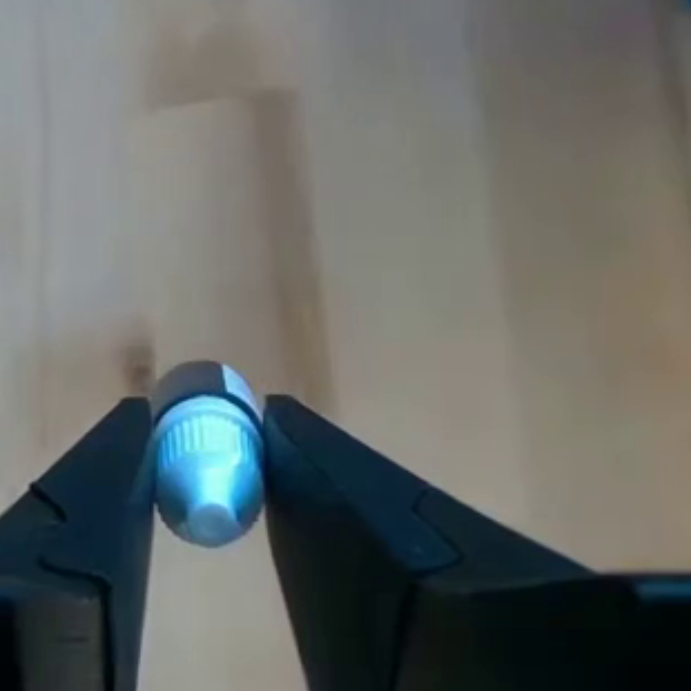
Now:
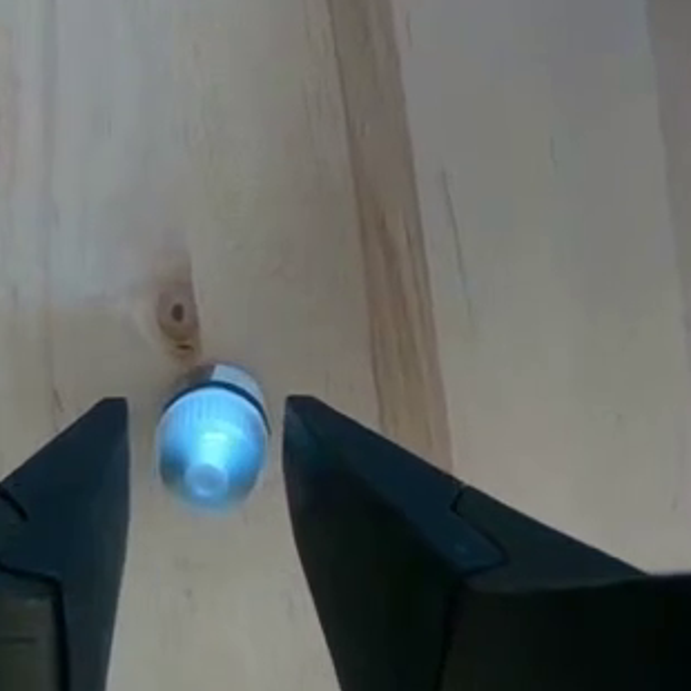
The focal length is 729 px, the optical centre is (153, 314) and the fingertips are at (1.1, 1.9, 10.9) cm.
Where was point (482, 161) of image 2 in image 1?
[370, 264]
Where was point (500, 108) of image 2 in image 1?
[383, 224]
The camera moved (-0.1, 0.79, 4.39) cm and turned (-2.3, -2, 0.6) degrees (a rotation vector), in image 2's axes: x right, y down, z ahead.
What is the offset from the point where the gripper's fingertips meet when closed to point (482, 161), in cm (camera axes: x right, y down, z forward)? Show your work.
Same point in image 1: (370, 264)
Lens distortion: small
Without the rotation = (370, 264) rotated by (2.3, 2, -0.6) degrees = (398, 231)
Disparity in x = 398 - 482 = -84 px
Pixels from centre = 398 - 153 = 245 px
Depth = (focal length × move right - pixels from centre × move ahead) / disparity = (729 × (-0.1) - 245 × 4.39) / (-84) = (-72.9 - 1075.55) / (-84) = -1148.45 / (-84) = 13.7 cm
Right of the camera = (x - centre x) × depth / focal length = (482 - 153) × 13.7 / 729 = 6.2 cm
Down from the camera = (y - centre y) × depth / focal length = (161 - 314) × 13.7 / 729 = -2.9 cm
Offset = (right, down, depth) - fingertips = (6.2, -2.9, 13.7) - (1.1, 1.9, 10.9) = (5.1, -4.8, 2.8) cm
Would the fingertips close on that exact spot? no
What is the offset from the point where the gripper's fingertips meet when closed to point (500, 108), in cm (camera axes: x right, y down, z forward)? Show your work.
Same point in image 1: (383, 224)
Lens distortion: small
Without the rotation = (383, 224) rotated by (2.3, 2, -0.6) degrees = (412, 190)
Disparity in x = 412 - 500 = -88 px
Pixels from centre = 412 - 153 = 259 px
Depth = (focal length × move right - pixels from centre × move ahead) / disparity = (729 × (-0.1) - 259 × 4.39) / (-88) = (-72.9 - 1137.01) / (-88) = -1209.91 / (-88) = 13.7 cm
Right of the camera = (x - centre x) × depth / focal length = (500 - 153) × 13.7 / 729 = 6.5 cm
Down from the camera = (y - centre y) × depth / focal length = (108 - 314) × 13.7 / 729 = -3.9 cm
Offset = (right, down, depth) - fingertips = (6.5, -3.9, 13.7) - (1.1, 1.9, 10.9) = (5.4, -5.8, 2.8) cm
Would the fingertips close on that exact spot? no
